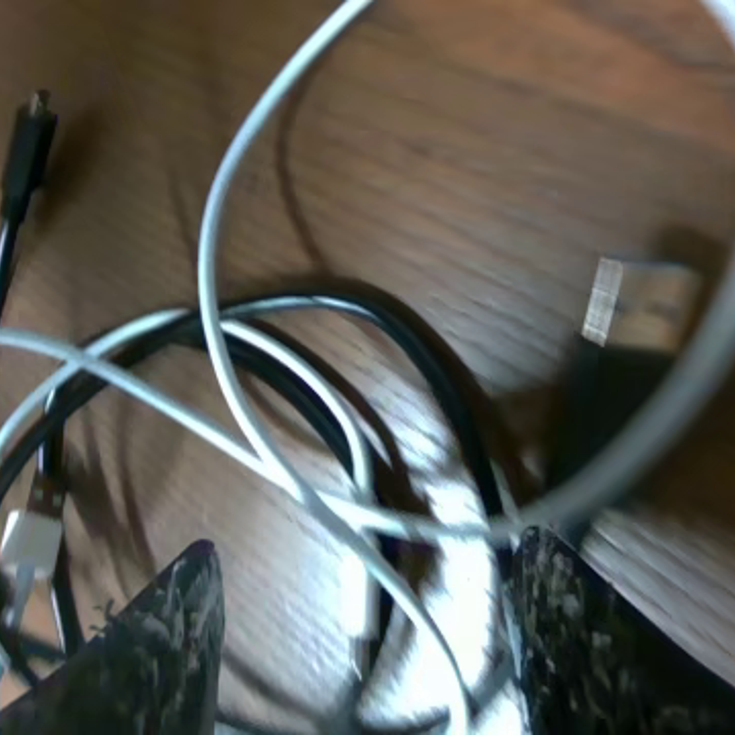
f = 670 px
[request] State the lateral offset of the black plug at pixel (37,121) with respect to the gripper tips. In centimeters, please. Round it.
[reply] left by 8
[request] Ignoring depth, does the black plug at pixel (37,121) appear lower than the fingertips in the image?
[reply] no
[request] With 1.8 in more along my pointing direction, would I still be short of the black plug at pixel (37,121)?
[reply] yes
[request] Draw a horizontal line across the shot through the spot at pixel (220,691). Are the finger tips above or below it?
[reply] above
